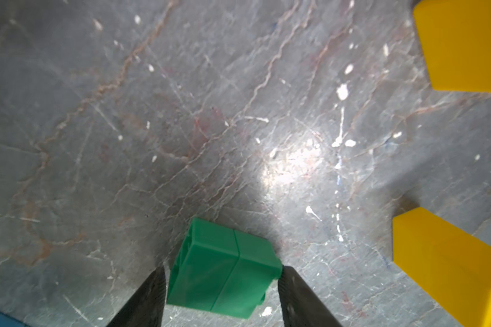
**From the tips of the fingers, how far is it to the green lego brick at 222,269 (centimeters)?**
2.4 cm

